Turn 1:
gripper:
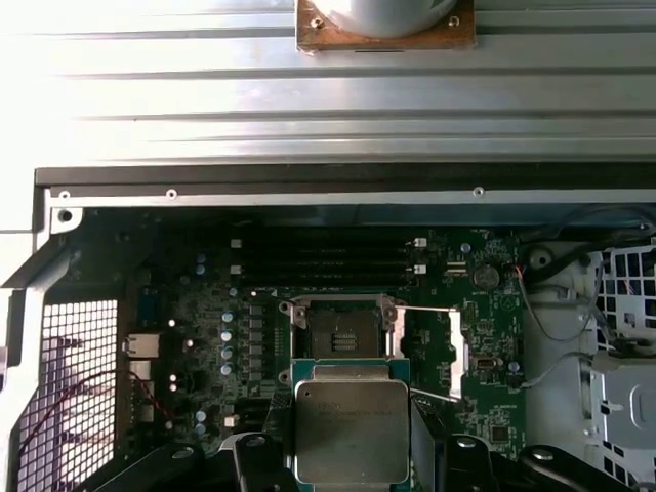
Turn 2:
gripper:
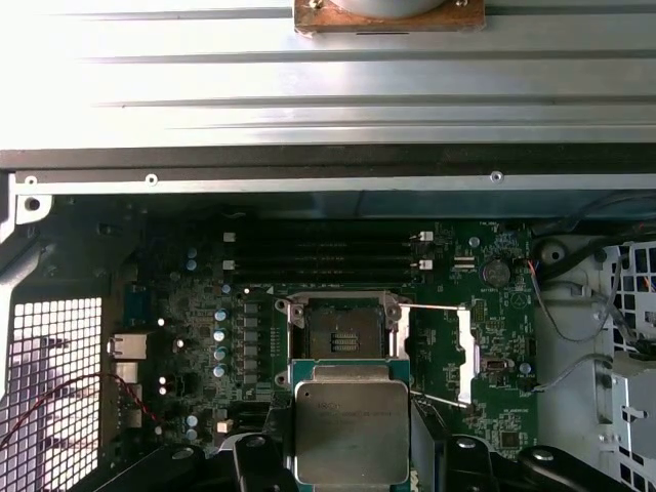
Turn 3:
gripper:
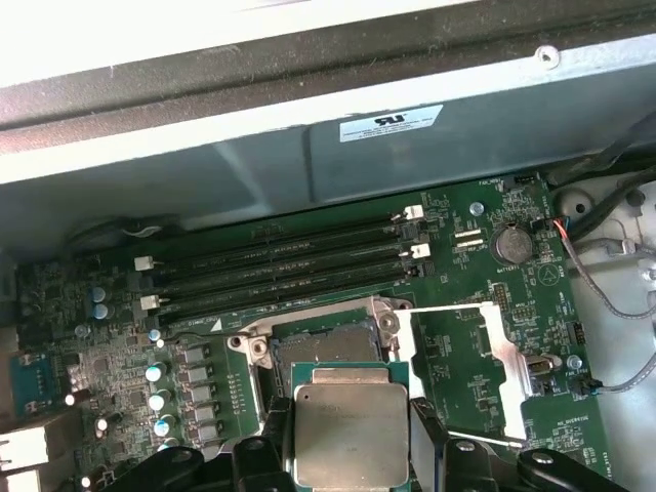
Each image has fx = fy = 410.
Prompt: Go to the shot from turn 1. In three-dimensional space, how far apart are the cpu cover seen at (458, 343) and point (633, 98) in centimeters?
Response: Approximately 27.6 centimetres

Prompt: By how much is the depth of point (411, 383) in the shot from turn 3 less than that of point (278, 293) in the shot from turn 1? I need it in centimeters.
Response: 11.7 centimetres

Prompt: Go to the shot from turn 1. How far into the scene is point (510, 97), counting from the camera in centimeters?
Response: Approximately 35.3 centimetres

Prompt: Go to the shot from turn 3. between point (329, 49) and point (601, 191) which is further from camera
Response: Point (601, 191)

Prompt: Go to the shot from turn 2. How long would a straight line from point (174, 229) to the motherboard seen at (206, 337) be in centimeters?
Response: Approximately 8.7 centimetres

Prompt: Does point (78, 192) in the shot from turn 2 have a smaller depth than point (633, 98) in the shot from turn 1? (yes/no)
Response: Yes

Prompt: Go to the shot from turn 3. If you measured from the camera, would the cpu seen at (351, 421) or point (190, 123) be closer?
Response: Point (190, 123)

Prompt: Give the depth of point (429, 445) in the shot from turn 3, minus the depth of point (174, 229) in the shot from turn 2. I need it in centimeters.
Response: -19.5 centimetres

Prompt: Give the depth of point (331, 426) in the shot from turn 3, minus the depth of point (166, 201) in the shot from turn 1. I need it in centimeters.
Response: -4.0 centimetres

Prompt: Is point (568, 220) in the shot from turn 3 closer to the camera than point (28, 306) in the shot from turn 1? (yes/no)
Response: No

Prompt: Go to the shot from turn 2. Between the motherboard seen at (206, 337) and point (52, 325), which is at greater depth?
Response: The motherboard seen at (206, 337)

